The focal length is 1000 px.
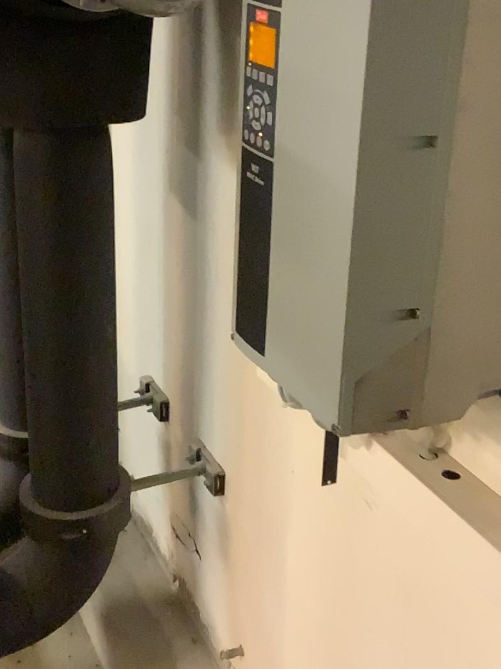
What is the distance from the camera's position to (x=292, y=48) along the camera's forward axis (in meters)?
0.85

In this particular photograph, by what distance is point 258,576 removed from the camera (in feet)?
5.61

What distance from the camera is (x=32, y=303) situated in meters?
1.57

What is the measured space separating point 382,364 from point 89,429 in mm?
893

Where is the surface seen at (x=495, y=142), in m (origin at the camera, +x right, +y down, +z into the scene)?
(0.20, -0.16, 0.84)

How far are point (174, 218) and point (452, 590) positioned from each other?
3.19 ft

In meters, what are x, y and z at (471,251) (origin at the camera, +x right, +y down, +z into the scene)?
(0.19, -0.07, 0.87)

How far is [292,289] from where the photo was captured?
93 cm

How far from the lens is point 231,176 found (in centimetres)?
159

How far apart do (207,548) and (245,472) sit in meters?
0.31

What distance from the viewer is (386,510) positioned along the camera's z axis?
3.99 feet

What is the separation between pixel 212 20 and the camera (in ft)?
5.17

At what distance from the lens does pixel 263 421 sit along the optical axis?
157cm

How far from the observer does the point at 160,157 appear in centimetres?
184

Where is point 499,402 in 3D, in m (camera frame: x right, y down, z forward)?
(0.24, 0.06, 0.99)
